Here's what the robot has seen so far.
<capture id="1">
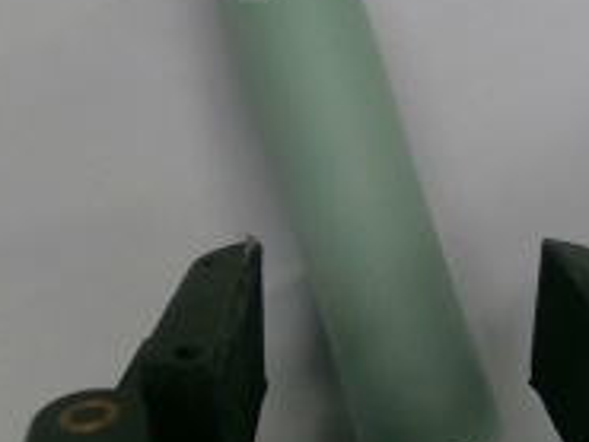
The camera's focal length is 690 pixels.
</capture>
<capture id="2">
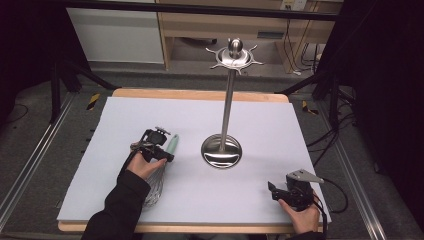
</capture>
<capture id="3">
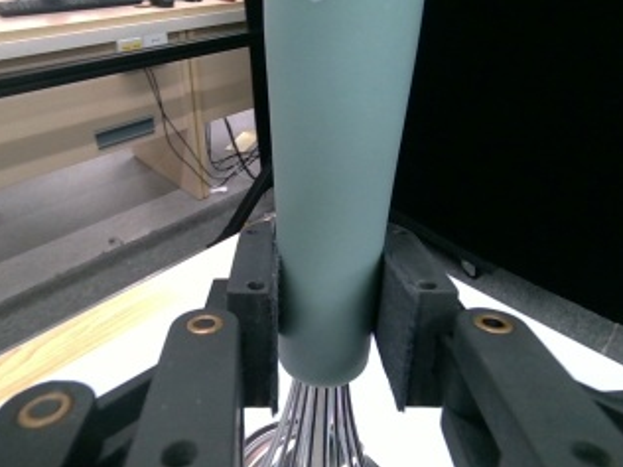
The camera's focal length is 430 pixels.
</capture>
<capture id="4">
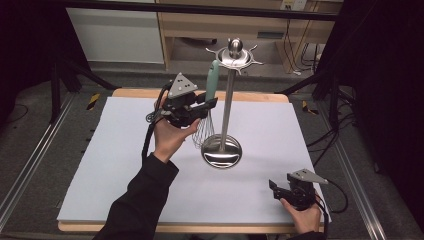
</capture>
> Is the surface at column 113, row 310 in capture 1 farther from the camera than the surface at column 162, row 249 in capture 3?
No.
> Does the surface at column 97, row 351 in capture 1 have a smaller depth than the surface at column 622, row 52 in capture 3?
Yes.
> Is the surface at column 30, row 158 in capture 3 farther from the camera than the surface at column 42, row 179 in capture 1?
Yes.
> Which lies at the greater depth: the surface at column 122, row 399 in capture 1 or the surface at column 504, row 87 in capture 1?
The surface at column 504, row 87 in capture 1.
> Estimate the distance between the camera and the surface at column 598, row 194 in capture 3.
0.829 m.
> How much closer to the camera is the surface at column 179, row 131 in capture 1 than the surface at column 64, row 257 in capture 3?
1.510 m.
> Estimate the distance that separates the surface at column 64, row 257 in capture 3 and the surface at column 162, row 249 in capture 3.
0.423 m.
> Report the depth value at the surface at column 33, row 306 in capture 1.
0.126 m.
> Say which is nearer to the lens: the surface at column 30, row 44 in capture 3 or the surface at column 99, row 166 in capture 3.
The surface at column 30, row 44 in capture 3.
